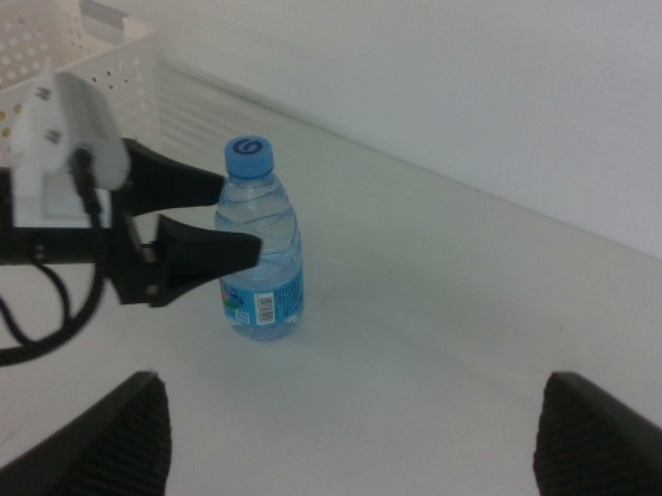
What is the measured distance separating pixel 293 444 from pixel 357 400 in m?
0.059

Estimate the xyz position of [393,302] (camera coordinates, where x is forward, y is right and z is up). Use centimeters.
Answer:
(54.5, 5.5, -4.8)

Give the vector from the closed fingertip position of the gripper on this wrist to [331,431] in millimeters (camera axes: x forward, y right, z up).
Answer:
(327, -5, -100)

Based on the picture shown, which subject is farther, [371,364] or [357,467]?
[371,364]

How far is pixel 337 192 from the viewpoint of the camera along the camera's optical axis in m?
0.665

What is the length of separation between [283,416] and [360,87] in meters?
0.383

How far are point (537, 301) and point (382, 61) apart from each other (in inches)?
11.38

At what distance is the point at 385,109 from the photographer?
68.1cm

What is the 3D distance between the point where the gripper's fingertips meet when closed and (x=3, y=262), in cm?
27.7

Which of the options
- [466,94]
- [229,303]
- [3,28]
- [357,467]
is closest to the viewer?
[357,467]

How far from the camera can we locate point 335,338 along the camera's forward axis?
20.19 inches

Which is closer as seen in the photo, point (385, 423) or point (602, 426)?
point (602, 426)

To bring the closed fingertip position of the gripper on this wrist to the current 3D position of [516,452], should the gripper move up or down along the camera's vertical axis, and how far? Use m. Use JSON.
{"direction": "down", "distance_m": 0.110}

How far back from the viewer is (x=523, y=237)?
612 millimetres

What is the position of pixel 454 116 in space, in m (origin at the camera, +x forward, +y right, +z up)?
(0.634, 0.125, 0.133)

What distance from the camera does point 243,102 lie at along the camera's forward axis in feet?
2.655

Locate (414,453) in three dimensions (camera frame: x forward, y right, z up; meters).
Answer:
(0.434, 0.058, -0.143)

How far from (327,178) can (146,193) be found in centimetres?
29.9

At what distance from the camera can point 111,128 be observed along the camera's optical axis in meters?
0.326

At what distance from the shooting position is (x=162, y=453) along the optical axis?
111 millimetres

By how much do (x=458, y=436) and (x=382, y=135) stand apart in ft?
1.217

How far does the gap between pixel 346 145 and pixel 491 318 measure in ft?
0.980

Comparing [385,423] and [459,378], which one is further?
[459,378]

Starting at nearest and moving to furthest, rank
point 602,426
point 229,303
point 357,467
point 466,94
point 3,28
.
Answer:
point 602,426, point 357,467, point 229,303, point 466,94, point 3,28

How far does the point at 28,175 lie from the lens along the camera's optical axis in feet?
1.017

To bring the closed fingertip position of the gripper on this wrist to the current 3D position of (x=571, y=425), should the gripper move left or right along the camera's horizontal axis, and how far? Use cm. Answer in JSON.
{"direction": "right", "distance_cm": 3.5}

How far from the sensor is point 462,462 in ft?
1.406
